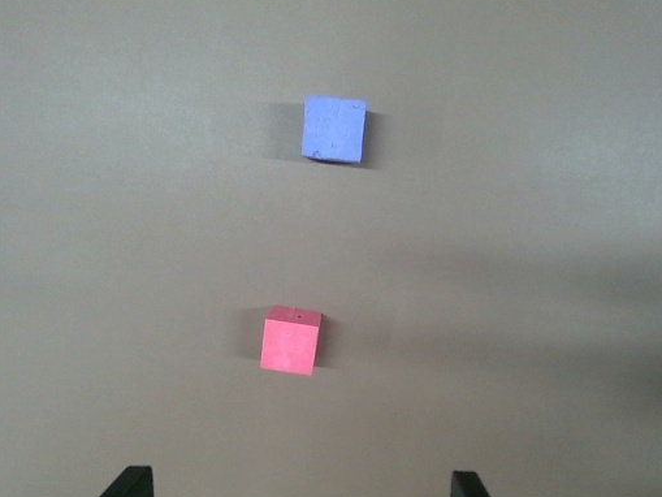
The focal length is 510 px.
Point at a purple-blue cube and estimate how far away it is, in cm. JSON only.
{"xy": [334, 120], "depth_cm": 50.8}
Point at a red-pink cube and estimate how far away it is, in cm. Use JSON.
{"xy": [291, 328], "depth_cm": 56.3}
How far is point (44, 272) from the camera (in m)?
0.613
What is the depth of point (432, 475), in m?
0.667
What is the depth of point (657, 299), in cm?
60.2
